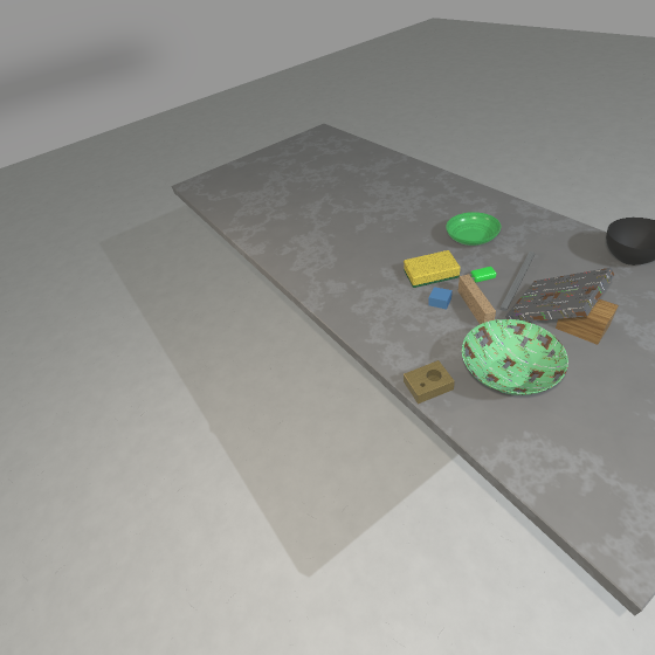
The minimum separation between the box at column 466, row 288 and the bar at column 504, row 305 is 34 mm.
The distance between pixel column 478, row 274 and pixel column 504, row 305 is 102 mm.
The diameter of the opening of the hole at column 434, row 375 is 26 mm.
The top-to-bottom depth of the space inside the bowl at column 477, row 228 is 31 mm.
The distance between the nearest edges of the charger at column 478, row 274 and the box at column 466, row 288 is 21 mm.
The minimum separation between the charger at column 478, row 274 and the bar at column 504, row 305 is 39 mm.
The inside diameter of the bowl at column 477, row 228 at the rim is 123 mm.
